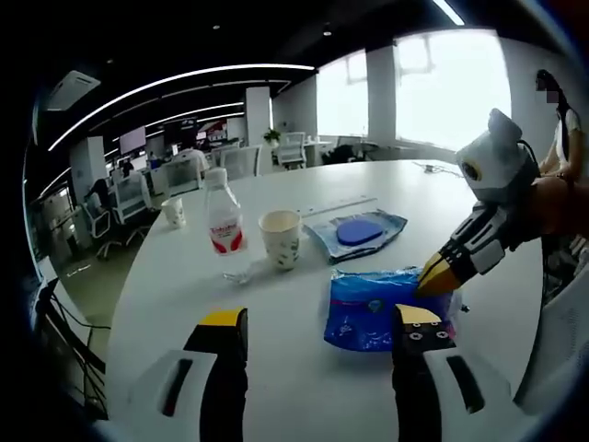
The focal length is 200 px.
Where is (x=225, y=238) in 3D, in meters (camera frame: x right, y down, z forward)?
(-0.120, 0.016, 0.245)

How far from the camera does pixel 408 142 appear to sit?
235.0 centimetres

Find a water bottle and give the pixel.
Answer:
[223, 216]

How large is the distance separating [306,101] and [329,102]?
3.136 ft

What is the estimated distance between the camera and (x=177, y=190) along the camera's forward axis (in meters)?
1.786

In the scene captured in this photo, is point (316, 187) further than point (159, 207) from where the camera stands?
No

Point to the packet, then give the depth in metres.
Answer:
[377,308], 0.168 metres

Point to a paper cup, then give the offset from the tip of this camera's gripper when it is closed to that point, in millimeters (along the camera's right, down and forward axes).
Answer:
(280, 237), offset (-45, -36, 153)

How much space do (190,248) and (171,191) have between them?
1968mm

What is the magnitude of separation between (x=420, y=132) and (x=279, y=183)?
237.5cm

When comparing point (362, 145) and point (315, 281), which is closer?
point (315, 281)

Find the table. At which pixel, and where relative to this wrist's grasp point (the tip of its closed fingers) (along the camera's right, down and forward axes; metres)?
(184, 276), offset (-0.238, 0.042, 0.172)

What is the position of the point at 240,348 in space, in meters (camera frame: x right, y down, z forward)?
(-0.033, 0.055, 0.072)

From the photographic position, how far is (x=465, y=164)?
0.138 metres

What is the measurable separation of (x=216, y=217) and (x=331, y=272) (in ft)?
0.634

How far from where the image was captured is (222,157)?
1.396 meters

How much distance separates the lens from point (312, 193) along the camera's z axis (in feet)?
2.201

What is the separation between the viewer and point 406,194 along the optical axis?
0.645 meters

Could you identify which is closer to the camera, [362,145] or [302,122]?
[362,145]

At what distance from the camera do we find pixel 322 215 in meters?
0.505

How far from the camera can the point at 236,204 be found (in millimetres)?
249
